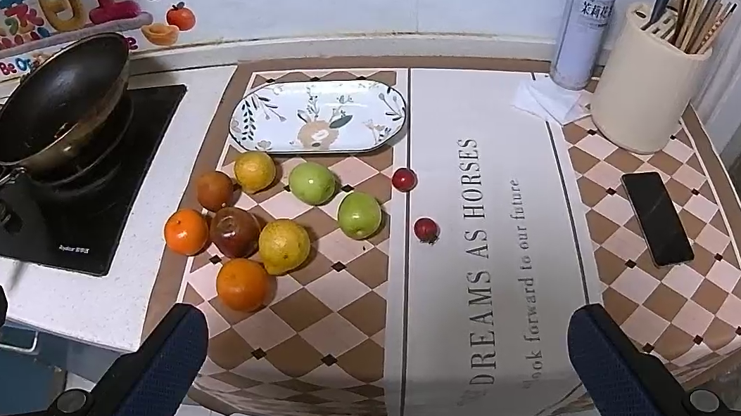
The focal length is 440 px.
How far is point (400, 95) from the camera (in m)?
0.680
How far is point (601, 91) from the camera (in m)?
0.643
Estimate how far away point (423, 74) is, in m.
0.756
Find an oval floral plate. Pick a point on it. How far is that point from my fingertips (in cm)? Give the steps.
Where the fingertips would meet: at (391, 303), depth ≈ 12.9 cm
Oval floral plate: at (329, 116), depth ≈ 68.7 cm
Forward = object depth − fingertip depth = 68.7 − 12.9 = 55.8 cm
Right of the fingertips ≈ -9.4 cm
Down from the fingertips ≈ -14.4 cm
Total distance = √(forward² + right² + down²) = √(55.8² + (-9.4)² + (-14.4)²) = 58.4 cm
